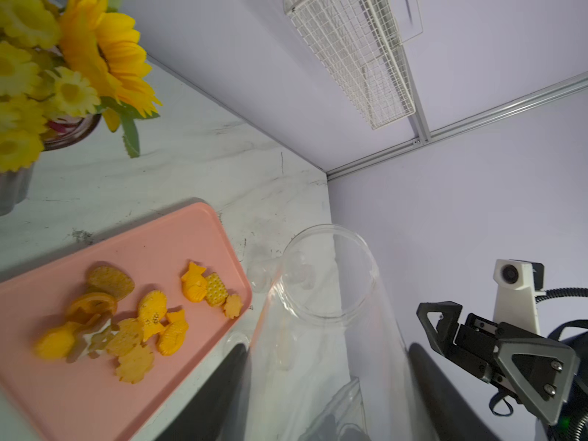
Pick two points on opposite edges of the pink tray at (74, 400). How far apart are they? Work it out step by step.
Physical span: about 22.6 cm
Edge pixels: (85, 248), (153, 412)
Apparent span = sqrt((153 - 85)^2 + (412 - 248)^2) = 178 px
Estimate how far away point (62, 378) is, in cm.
27.5
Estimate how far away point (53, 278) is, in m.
0.285
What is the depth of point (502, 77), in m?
0.645
